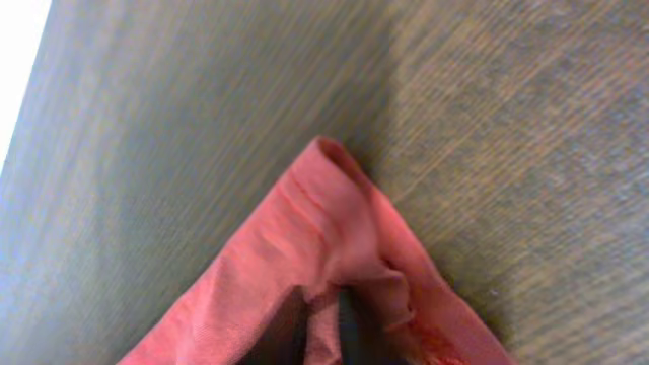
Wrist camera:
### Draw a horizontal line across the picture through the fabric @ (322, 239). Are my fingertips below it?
yes

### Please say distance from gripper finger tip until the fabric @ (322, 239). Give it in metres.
approximately 0.018 metres

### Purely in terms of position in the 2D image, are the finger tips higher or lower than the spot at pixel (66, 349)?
higher

